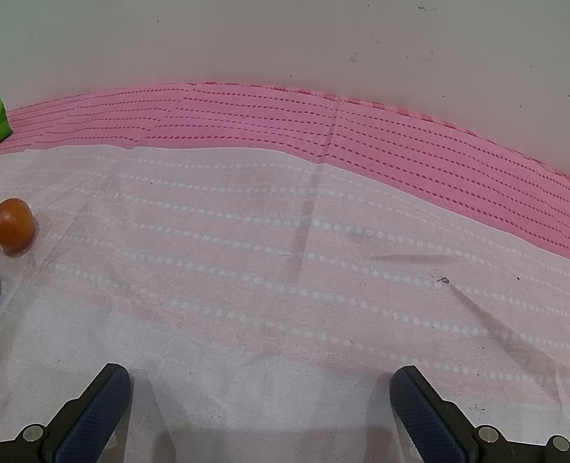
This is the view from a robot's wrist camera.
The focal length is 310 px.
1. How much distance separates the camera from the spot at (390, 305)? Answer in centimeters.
13.1 cm
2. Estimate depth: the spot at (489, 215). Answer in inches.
7.6 in
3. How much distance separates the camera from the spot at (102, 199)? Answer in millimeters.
175 mm
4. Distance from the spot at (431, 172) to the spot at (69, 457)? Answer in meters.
0.263 m
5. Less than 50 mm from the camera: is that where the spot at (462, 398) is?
nope
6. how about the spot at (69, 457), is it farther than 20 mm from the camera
yep
